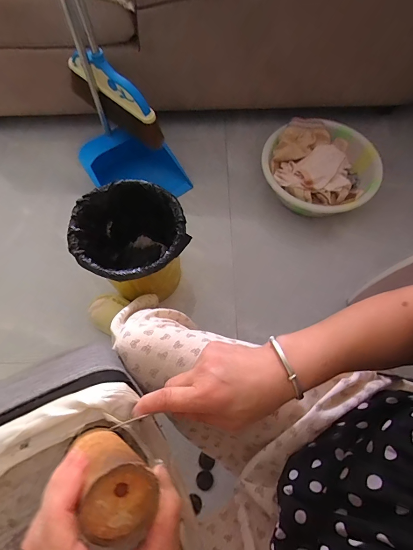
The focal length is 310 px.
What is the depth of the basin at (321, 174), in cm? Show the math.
Opposite edges: (261, 167), (383, 167)
Actual span ≈ 38.6 cm
Apparent span = 383 - 261 = 122 px
Distance = focal length × actual span / apparent span = 310 × 38.6 / 122 = 98.1 cm
